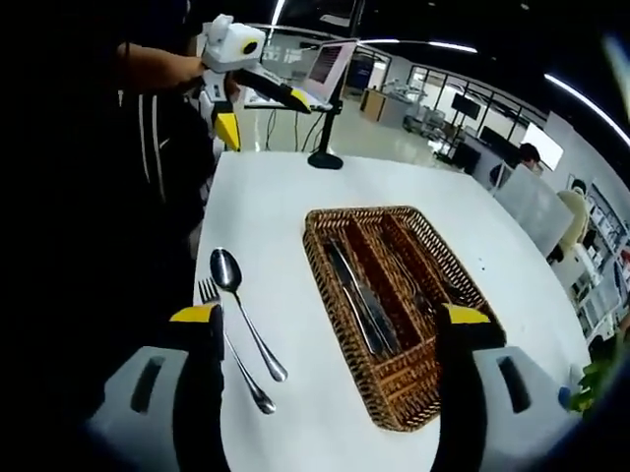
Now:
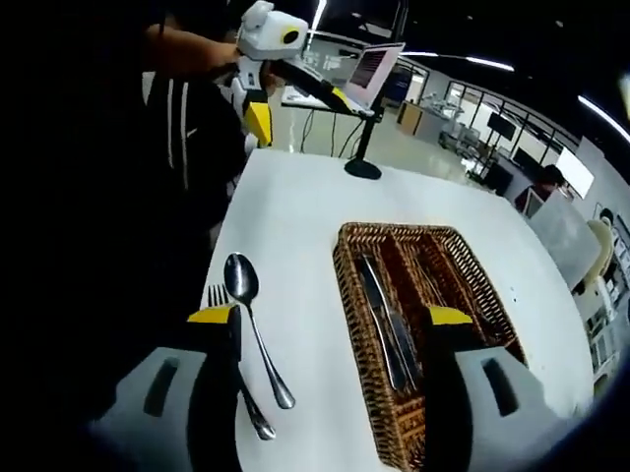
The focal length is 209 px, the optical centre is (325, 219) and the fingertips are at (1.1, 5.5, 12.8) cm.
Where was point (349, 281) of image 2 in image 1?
[319, 261]
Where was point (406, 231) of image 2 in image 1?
[367, 213]
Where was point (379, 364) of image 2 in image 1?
[352, 328]
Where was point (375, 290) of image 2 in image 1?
[344, 269]
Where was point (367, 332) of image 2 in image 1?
[338, 302]
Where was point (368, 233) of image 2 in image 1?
[332, 218]
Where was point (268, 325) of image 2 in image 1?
[255, 309]
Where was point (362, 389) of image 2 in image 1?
[344, 356]
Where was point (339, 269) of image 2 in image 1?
[309, 252]
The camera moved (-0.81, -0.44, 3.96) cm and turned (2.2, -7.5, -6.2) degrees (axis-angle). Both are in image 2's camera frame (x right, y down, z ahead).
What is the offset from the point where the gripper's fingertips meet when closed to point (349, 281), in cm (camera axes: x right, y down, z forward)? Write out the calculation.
Match in image 1: (319, 261)
Lens distortion: too large to triangulate
Depth ≈ 24.2 cm
Right of the camera ≈ 2.9 cm
Down from the camera ≈ 7.5 cm
From the fingertips = (right, down, depth) − fingertips = (2.9, 7.5, 24.2) − (1.1, 5.5, 12.8) = (1.8, 2.0, 11.4) cm
If I closed now, would that point be between the fingertips? no
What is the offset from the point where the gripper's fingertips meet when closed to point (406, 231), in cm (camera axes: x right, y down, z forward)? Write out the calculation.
Match in image 1: (367, 213)
Lens distortion: too large to triangulate
Depth ≈ 33.6 cm
Right of the camera ≈ 13.6 cm
Down from the camera ≈ 2.1 cm
From the fingertips = (right, down, depth) − fingertips = (13.6, 2.1, 33.6) − (1.1, 5.5, 12.8) = (12.5, -3.4, 20.8) cm
If I closed now, would that point be between the fingertips? no
